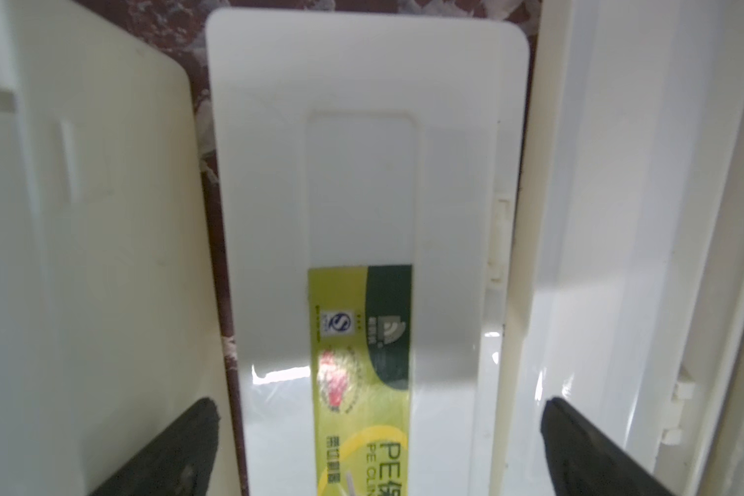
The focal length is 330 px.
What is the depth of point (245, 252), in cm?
9.0
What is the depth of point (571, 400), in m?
0.147
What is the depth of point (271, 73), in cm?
8.2
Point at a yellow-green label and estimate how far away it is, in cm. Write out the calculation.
Position in the image: (361, 299)
Edge pixels: (313, 395), (409, 395)
Size in the image = 409 − 313 = 96 px
Real size ≈ 3.0 cm
Distance from the camera = focal length × real size ÷ size in the image = 330 × 3.0 ÷ 96 = 10.3 cm
